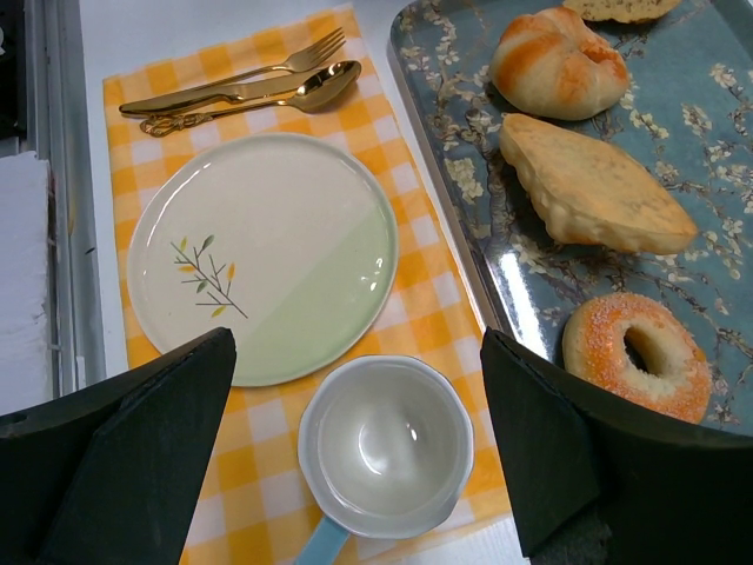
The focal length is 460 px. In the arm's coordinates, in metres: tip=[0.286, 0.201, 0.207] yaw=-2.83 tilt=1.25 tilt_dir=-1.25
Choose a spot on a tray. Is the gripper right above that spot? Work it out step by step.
Tray: at (684, 117)
Spot straight below the gripper: (371, 384)
Offset right in the picture ~ 0.257 m
Offset up in the picture ~ 0.233 m
Picture right, in the arm's axes = (cos(yaw), sin(yaw)) = (cos(-2.83), sin(-2.83)) = (-0.952, -0.307)
Picture up, in the arm's axes = (-sin(yaw), cos(yaw)) = (0.307, -0.952)
Move = offset right * picture right + offset up * picture up = 0.257 * (-0.952, -0.307) + 0.233 * (0.307, -0.952) = (-0.173, -0.301) m
New position = tip + move = (0.286, 0.201) + (-0.173, -0.301) = (0.113, -0.100) m
Distance to move = sqrt((-0.173)**2 + (-0.301)**2) = 0.347 m
Lined up (within 0.02 m)? 0.347 >= 0.02, so no
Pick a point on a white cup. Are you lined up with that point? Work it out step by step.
White cup: at (385, 434)
Spot straight below the gripper: (371, 384)
Offset right in the picture ~ 0.006 m
Offset up in the picture ~ -0.023 m
Picture right, in the arm's axes = (cos(yaw), sin(yaw)) = (cos(-2.83), sin(-2.83)) = (-0.952, -0.307)
Picture up, in the arm's axes = (-sin(yaw), cos(yaw)) = (0.307, -0.952)
Move = offset right * picture right + offset up * picture up = 0.006 * (-0.952, -0.307) + (-0.023) * (0.307, -0.952) = (-0.013, 0.020) m
New position = tip + move = (0.286, 0.201) + (-0.013, 0.020) = (0.273, 0.221) m
Distance to move = sqrt((-0.013)**2 + 0.020**2) = 0.024 m
Lined up (within 0.02 m)? 0.024 >= 0.02, so no
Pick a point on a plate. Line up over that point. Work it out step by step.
Plate: at (267, 240)
Spot straight below the gripper: (371, 384)
Offset right in the picture ~ -0.087 m
Offset up in the picture ~ 0.127 m
Picture right, in the arm's axes = (cos(yaw), sin(yaw)) = (cos(-2.83), sin(-2.83)) = (-0.952, -0.307)
Picture up, in the arm's axes = (-sin(yaw), cos(yaw)) = (0.307, -0.952)
Move = offset right * picture right + offset up * picture up = -0.087 * (-0.952, -0.307) + 0.127 * (0.307, -0.952) = (0.122, -0.094) m
New position = tip + move = (0.286, 0.201) + (0.122, -0.094) = (0.408, 0.107) m
Distance to move = sqrt(0.122**2 + (-0.094)**2) = 0.154 m
Lined up before moving (within 0.02 m)? 0.154 >= 0.02, so no
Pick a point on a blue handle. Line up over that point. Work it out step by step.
Blue handle: at (327, 540)
Spot straight below the gripper: (371, 384)
Offset right in the picture ~ -0.020 m
Offset up in the picture ~ -0.072 m
Picture right, in the arm's axes = (cos(yaw), sin(yaw)) = (cos(-2.83), sin(-2.83)) = (-0.952, -0.307)
Picture up, in the arm's axes = (-sin(yaw), cos(yaw)) = (0.307, -0.952)
Move = offset right * picture right + offset up * picture up = -0.020 * (-0.952, -0.307) + (-0.072) * (0.307, -0.952) = (-0.003, 0.075) m
New position = tip + move = (0.286, 0.201) + (-0.003, 0.075) = (0.283, 0.276) m
Distance to move = sqrt((-0.003)**2 + 0.075**2) = 0.075 m
Lined up before moving (within 0.02 m)? 0.075 >= 0.02, so no
